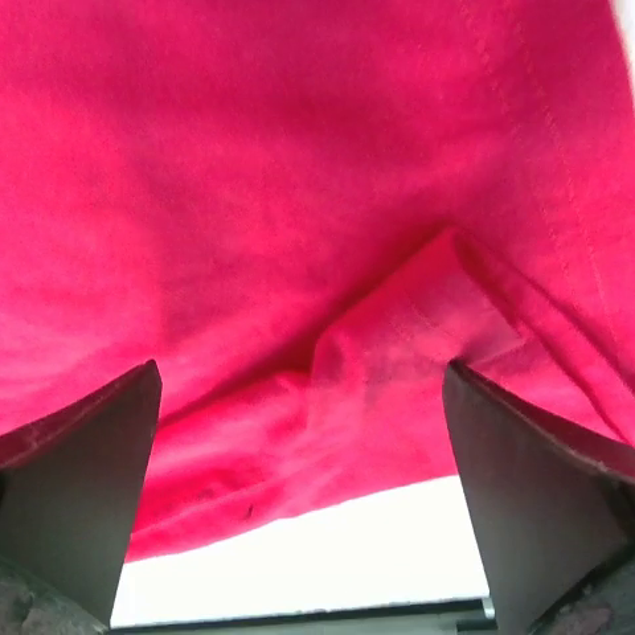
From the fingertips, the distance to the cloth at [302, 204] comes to 5.5 cm.
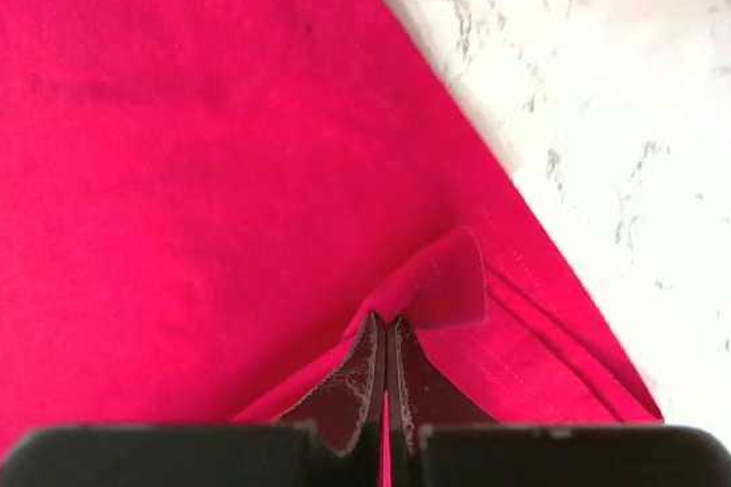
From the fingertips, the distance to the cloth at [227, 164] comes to 9.3 cm.
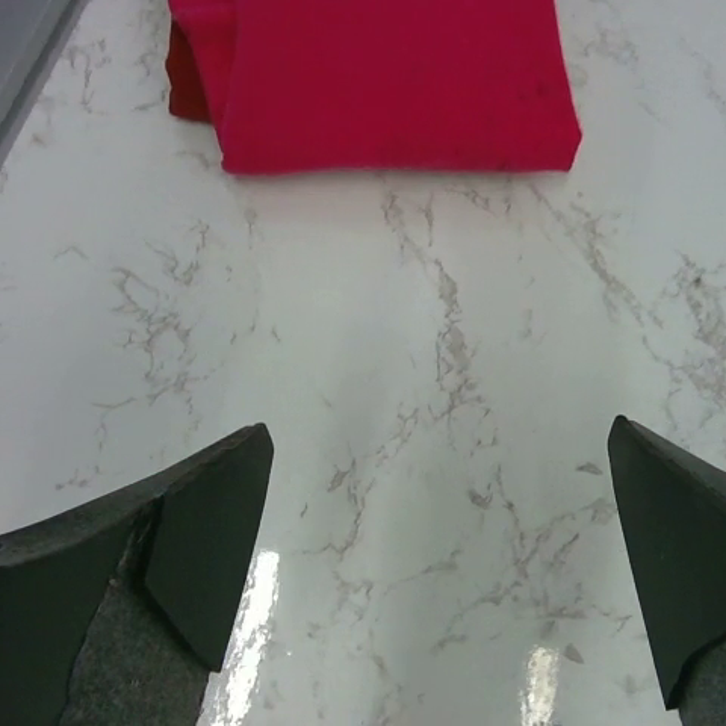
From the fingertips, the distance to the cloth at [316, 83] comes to 24.0 cm.
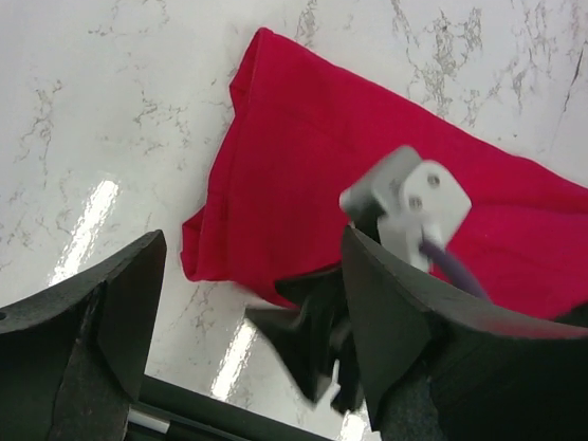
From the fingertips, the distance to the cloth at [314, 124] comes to 25.9 cm.
